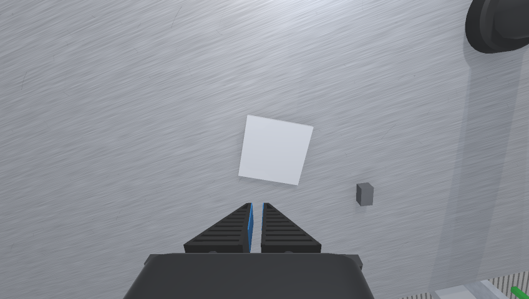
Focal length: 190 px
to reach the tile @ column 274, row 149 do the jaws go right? yes
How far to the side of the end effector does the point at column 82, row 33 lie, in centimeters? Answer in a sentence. Lining my fingers up with the point at column 82, row 33 takes a sideways move of 23.3 centimeters to the left.
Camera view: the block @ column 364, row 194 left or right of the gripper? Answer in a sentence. To reach the block @ column 364, row 194, the hand has to go right.
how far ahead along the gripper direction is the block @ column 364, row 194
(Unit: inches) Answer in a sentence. For the fingertips to be even with the block @ column 364, row 194, the arm must advance 5.8 inches.
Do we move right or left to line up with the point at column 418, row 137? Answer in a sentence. The point at column 418, row 137 lies to the gripper's right.
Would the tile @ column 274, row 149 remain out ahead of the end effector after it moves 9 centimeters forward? yes
